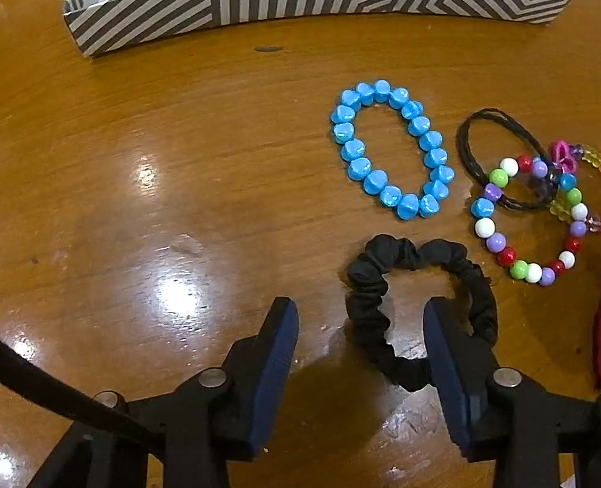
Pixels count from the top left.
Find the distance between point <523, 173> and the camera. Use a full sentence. From where the picture was taken, point <523, 173> is about 171 millimeters away.
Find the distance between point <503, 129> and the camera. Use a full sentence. From where the picture was taken, point <503, 129> is about 178 millimeters away.
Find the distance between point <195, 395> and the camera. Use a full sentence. From where the picture was taken, point <195, 395> is about 77 millimeters away.
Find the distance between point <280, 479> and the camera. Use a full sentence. From where the picture was taken, point <280, 479> is about 135 millimeters away.
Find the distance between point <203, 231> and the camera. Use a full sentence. From where the picture was taken, point <203, 231> is about 154 millimeters away.
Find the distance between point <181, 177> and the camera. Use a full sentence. From where the picture was taken, point <181, 177> is about 158 millimeters away.
